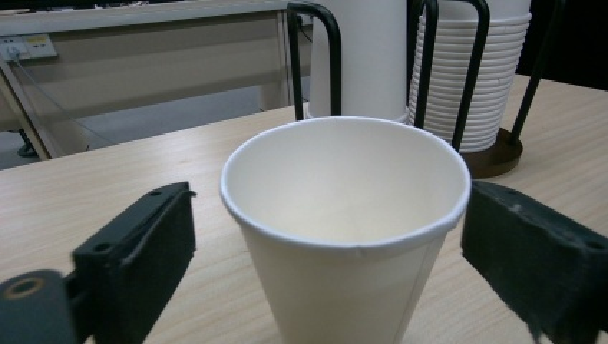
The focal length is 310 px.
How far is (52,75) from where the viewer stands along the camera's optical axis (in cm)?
120.3

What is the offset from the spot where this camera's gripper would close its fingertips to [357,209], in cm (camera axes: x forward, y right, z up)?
(0.7, 1.1, -0.7)

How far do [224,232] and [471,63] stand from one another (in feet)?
0.649

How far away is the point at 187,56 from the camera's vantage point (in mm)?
1367

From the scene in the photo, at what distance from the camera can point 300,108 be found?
0.793 feet

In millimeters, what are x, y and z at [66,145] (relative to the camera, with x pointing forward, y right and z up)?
(1399, -1077, 122)

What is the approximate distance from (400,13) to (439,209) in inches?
5.64

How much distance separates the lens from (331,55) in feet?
0.543

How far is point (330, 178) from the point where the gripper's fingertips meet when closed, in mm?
9

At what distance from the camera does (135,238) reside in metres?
0.065

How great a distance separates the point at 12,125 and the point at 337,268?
1.644 metres

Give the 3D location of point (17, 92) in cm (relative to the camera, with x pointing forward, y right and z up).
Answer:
(117.1, -108.5, 30.4)

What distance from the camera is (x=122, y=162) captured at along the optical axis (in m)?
0.302

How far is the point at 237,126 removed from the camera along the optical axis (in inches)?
14.20

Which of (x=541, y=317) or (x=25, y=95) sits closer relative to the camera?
(x=541, y=317)

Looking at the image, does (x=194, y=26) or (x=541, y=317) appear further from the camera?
(x=194, y=26)

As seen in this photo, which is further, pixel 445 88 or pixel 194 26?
pixel 194 26

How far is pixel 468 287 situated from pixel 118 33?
1.480 m

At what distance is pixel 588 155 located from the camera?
26.4cm

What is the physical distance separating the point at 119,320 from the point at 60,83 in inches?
60.69

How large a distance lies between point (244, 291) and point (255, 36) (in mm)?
1461

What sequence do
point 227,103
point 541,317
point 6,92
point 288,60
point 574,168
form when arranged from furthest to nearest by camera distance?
point 227,103 → point 288,60 → point 6,92 → point 574,168 → point 541,317

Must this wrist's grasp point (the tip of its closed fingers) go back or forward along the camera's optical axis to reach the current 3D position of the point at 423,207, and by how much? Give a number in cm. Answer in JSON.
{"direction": "back", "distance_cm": 1.7}

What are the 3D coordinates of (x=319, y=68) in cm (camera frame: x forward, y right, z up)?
(20.1, 1.0, 6.7)

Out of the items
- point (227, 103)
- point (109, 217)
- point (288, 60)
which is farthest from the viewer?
point (227, 103)

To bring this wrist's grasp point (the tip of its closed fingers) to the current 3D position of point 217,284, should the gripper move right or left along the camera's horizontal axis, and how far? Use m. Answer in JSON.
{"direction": "left", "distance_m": 0.057}

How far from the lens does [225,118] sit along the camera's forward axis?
2.021 m
